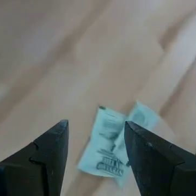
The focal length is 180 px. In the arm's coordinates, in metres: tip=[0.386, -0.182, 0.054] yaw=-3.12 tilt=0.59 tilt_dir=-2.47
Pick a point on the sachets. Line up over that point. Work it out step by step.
Sachets: pixel (106, 147)
Where the gripper would land: (67, 121)
Error right in the image ≈ 0.039 m
Error up in the image ≈ -0.027 m
Image right, in the arm's axes = (cos(yaw), sin(yaw)) = (cos(-3.12), sin(-3.12)) = (-1.000, -0.022)
Image up, in the arm's axes = (-sin(yaw), cos(yaw)) = (0.022, -1.000)
Move = error right × image right + error up × image up = 0.039 × (-1.000, -0.022) + (-0.027) × (0.022, -1.000) = (-0.040, 0.026) m
Target = tip + move = (0.386, -0.182) + (-0.040, 0.026) = (0.346, -0.156) m
Length of the move = √((-0.040)² + 0.026²) = 0.048 m
Lined up before moving (within 0.02 m)? 0.048 ≥ 0.02, so no
